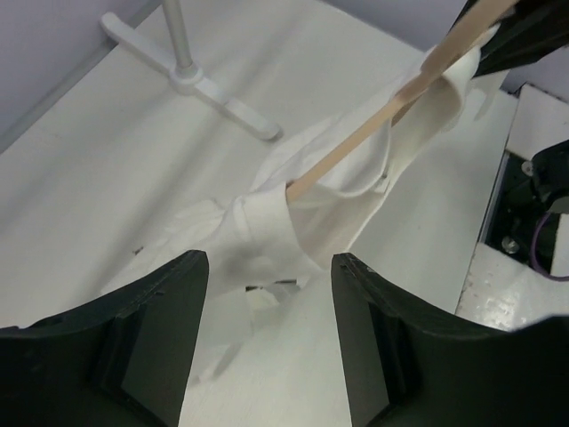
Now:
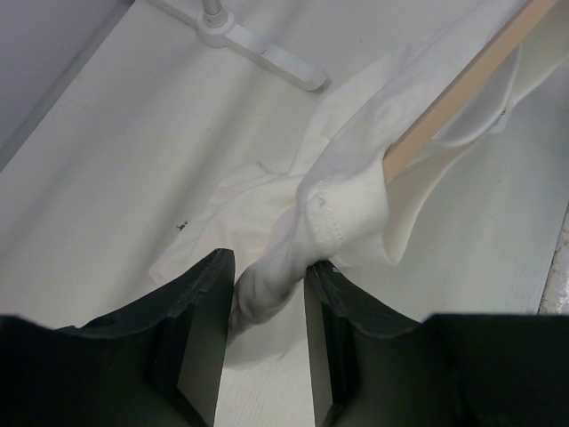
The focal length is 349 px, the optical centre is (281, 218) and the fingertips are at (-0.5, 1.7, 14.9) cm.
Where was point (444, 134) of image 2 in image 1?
[343, 187]
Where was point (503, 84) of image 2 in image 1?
[382, 155]
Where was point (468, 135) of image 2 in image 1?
[359, 190]
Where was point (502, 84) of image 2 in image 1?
[381, 154]
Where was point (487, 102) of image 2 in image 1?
[373, 167]
